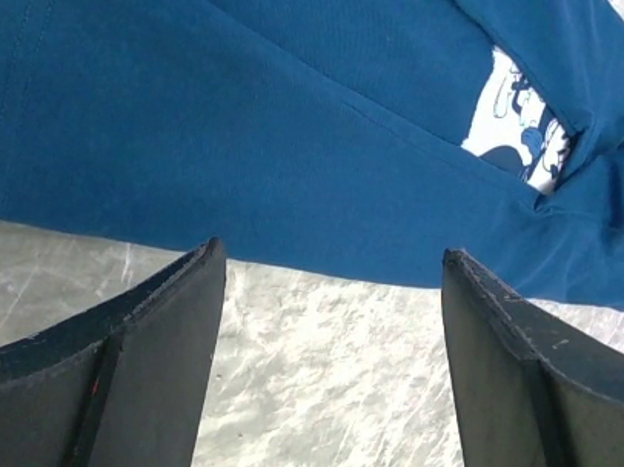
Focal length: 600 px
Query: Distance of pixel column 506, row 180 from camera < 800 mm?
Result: Yes
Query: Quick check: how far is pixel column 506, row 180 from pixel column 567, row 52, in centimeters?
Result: 9.6 cm
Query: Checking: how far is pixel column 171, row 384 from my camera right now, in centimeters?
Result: 11.4 cm
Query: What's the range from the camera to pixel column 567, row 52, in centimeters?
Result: 38.8 cm
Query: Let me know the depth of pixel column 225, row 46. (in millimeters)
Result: 246 mm
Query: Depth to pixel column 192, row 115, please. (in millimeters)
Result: 248 mm
